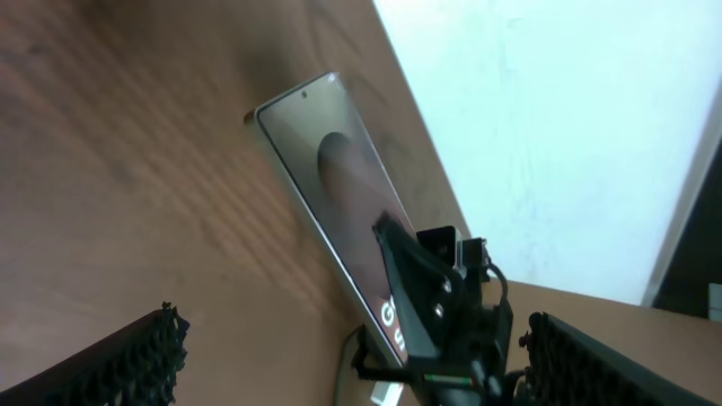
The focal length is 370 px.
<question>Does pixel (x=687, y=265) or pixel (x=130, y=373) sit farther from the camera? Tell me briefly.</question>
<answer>I think pixel (x=687, y=265).</answer>
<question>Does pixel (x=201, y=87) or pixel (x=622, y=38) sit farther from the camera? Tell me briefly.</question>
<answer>I think pixel (x=622, y=38).</answer>
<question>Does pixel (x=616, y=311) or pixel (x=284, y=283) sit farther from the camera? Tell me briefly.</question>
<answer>I think pixel (x=616, y=311).</answer>
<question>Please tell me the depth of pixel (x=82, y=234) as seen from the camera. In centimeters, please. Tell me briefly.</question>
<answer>It's about 23 cm away.</answer>
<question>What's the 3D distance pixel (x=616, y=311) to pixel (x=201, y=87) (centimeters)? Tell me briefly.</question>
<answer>Roughly 95 cm.</answer>
